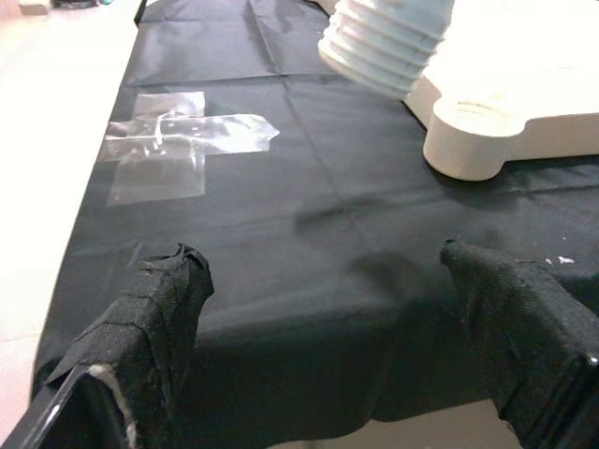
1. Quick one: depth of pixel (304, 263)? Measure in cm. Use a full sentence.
The distance between the camera and pixel (304, 263) comes out to 21.5 centimetres.
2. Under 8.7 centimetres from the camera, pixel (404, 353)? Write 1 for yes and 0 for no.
0
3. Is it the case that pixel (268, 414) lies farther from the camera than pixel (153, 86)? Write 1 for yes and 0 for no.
0
